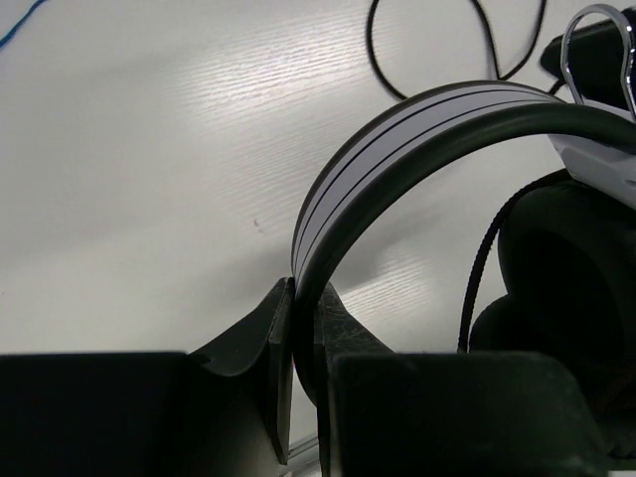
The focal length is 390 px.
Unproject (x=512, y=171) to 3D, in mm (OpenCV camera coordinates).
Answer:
(185, -70, 373)

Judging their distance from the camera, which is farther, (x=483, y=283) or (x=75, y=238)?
(x=483, y=283)

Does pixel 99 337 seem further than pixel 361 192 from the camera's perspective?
Yes

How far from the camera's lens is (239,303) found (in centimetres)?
31.3

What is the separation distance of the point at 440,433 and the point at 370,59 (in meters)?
0.339

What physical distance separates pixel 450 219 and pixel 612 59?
189 mm

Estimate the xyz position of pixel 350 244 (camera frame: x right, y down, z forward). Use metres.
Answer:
(0.008, 0.000, 0.106)

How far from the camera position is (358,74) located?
1.051 feet

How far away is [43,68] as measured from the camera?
0.846ft

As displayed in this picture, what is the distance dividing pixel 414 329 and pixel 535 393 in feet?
1.127

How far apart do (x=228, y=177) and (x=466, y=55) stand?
23.9cm

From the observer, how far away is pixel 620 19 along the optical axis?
177 millimetres

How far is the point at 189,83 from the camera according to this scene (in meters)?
0.285

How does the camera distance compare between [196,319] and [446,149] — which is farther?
[196,319]

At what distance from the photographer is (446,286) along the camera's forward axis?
0.366 metres

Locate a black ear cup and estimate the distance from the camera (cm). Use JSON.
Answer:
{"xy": [566, 277], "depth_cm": 15.3}

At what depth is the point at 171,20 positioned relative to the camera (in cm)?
27.7

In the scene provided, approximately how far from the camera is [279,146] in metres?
0.308
